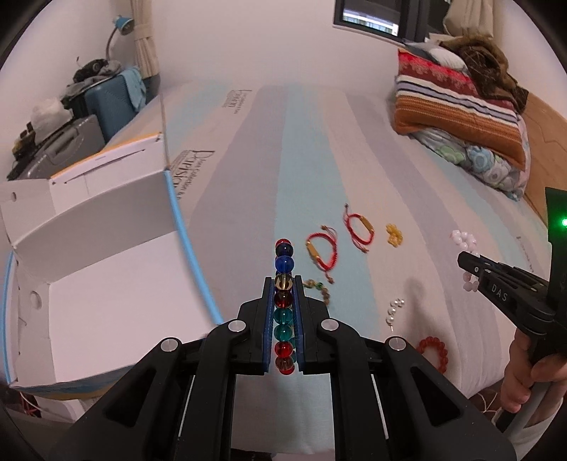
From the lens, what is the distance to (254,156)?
0.530 meters

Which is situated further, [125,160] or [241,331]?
[125,160]

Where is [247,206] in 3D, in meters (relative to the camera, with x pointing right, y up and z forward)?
(-0.062, 0.050, 0.398)

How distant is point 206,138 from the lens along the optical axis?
0.601 meters

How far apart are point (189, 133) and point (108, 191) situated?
0.480 m

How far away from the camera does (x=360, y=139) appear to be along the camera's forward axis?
670 mm

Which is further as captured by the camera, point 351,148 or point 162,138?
point 351,148

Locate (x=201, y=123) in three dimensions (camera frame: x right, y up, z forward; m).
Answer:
(-0.288, 0.393, 0.677)

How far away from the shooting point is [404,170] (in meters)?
0.567

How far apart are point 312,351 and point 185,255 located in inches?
11.64

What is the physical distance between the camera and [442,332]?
248 mm

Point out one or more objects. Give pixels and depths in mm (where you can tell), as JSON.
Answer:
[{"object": "multicoloured glass-bead bracelet", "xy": [284, 261]}, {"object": "blue suitcase", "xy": [110, 96]}, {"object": "open white-lined box", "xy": [106, 284], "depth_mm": 260}]

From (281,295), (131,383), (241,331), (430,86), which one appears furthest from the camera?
(430,86)

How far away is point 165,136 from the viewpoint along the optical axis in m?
0.609

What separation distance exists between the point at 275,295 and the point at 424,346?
280 mm

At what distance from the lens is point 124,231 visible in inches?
11.11

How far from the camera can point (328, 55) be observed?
0.846m

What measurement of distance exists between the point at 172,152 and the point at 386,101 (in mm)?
1129
